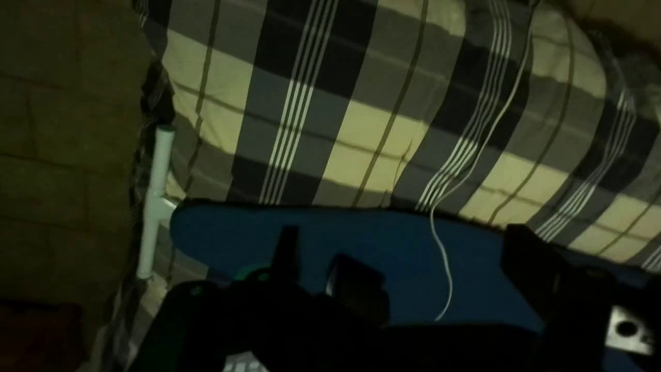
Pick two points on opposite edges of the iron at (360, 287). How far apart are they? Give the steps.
Real size ≈ 13.5 cm
Endpoints: (330, 267), (389, 307)
Size in pixels = √((389 - 330)² + (307 - 267)²) = 71 px
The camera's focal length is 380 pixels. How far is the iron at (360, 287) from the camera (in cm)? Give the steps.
Depth = focal length · real size / size in pixels = 380 · 13.5 / 71 = 72.3 cm
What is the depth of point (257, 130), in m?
0.623
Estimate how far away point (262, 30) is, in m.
0.554
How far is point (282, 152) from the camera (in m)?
0.644
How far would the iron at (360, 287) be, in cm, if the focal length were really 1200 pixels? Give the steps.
Depth = focal length · real size / size in pixels = 1200 · 13.5 / 71 = 228.2 cm
